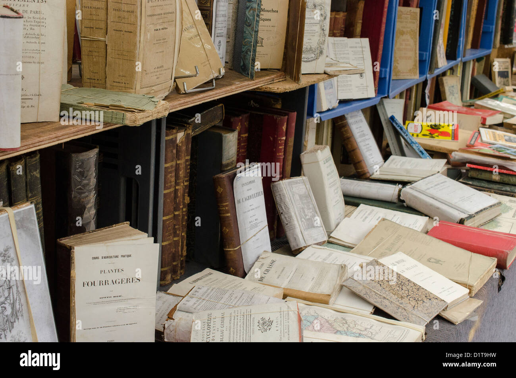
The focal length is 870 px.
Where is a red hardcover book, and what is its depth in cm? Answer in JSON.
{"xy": [470, 111], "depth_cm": 280.8}
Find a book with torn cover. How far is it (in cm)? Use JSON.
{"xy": [428, 253], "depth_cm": 175.0}
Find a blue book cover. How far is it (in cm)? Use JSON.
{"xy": [409, 138], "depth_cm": 233.6}
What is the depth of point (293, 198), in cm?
177.3
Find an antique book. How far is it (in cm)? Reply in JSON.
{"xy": [168, 205], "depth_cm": 158.0}
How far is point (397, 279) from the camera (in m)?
1.629
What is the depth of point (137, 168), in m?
1.500
